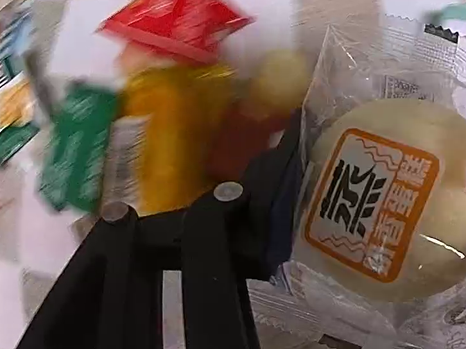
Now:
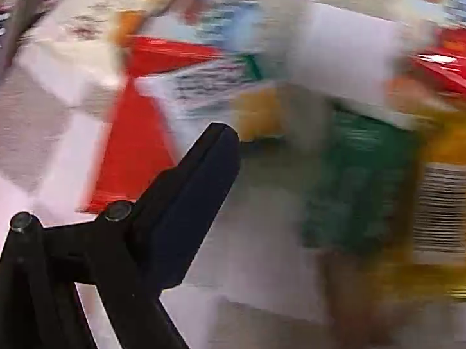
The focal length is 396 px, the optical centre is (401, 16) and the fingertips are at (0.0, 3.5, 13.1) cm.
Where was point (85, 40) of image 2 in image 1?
out of view
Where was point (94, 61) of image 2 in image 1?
out of view
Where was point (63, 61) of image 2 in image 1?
out of view
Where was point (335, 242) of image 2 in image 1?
[68, 204]
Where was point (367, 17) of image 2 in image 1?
out of view
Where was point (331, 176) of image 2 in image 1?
[57, 147]
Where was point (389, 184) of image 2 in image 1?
[98, 145]
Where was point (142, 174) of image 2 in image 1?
out of view
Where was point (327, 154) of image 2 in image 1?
[57, 128]
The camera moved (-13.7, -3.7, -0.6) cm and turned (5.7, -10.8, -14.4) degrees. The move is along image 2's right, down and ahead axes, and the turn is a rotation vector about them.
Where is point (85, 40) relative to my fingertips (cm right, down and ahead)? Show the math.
In image 1: out of view, so can't triangulate
Estimated depth ≈ 18.6 cm
Right of the camera ≈ -19.5 cm
Down from the camera ≈ 1.5 cm
Offset = (right, down, depth) − fingertips = (-19.5, 1.5, 18.6) − (0.0, 3.5, 13.1) = (-19.5, -2.0, 5.5) cm
Between the fingers? no
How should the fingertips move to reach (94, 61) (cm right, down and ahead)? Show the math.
In image 1: out of view, so can't triangulate
Estimated depth ≈ 18.8 cm
Right of the camera ≈ -18.9 cm
Down from the camera ≈ 2.8 cm
Offset = (right, down, depth) − fingertips = (-18.9, 2.8, 18.8) − (0.0, 3.5, 13.1) = (-18.9, -0.7, 5.7) cm
Between the fingers? no
